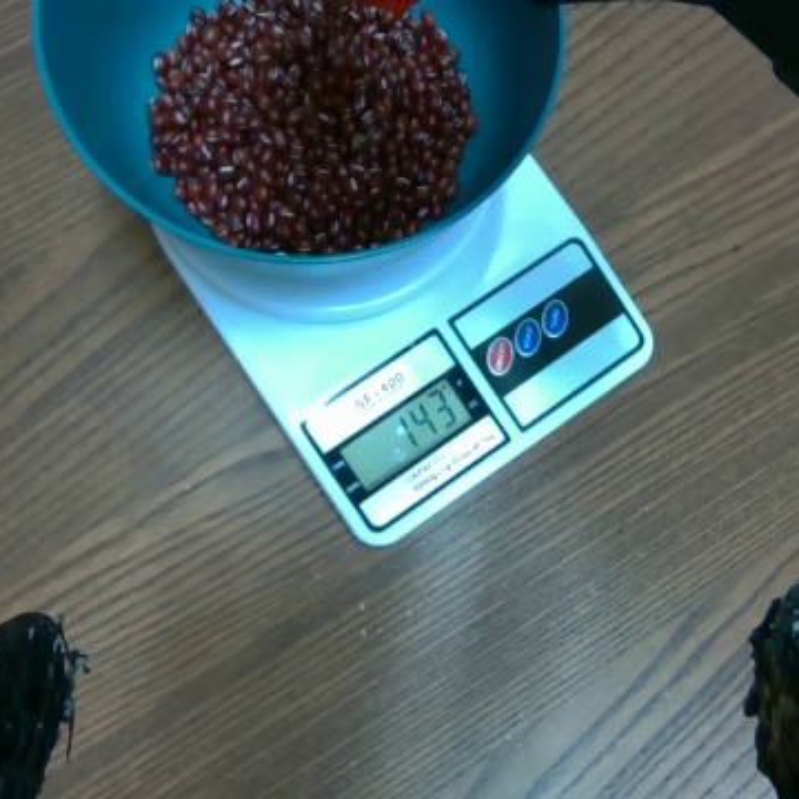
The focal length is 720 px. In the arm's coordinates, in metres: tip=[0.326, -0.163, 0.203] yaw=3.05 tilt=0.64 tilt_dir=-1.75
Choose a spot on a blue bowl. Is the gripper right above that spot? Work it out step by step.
Blue bowl: at (98, 41)
Spot straight below the gripper: (382, 573)
Gap right in the image ≈ -0.102 m
Gap up in the image ≈ 0.180 m
Image right, in the arm's axes = (cos(yaw), sin(yaw)) = (cos(3.05), sin(3.05)) = (-0.996, 0.091)
Image up, in the arm's axes = (-sin(yaw), cos(yaw)) = (-0.091, -0.996)
Move = gap right × image right + gap up × image up = -0.102 × (-0.996, 0.091) + 0.180 × (-0.091, -0.996) = (0.085, -0.189) m
New position = tip + move = (0.326, -0.163) + (0.085, -0.189) = (0.411, -0.352) m
Length of the move = √(0.085² + (-0.189)²) = 0.207 m
Lined up (within 0.02 m)? 0.207 ≥ 0.02, so no
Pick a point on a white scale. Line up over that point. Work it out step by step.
White scale: at (425, 365)
Spot straight below the gripper: (382, 573)
Gap right in the image ≈ 0.015 m
Gap up in the image ≈ 0.084 m
Image right, in the arm's axes = (cos(yaw), sin(yaw)) = (cos(3.05), sin(3.05)) = (-0.996, 0.091)
Image up, in the arm's axes = (-sin(yaw), cos(yaw)) = (-0.091, -0.996)
Move = gap right × image right + gap up × image up = 0.015 × (-0.996, 0.091) + 0.084 × (-0.091, -0.996) = (-0.023, -0.082) m
New position = tip + move = (0.326, -0.163) + (-0.023, -0.082) = (0.303, -0.245) m
Length of the move = √((-0.023)² + (-0.082)²) = 0.085 m
Lined up before the move (within 0.02 m)? 0.085 ≥ 0.02, so no
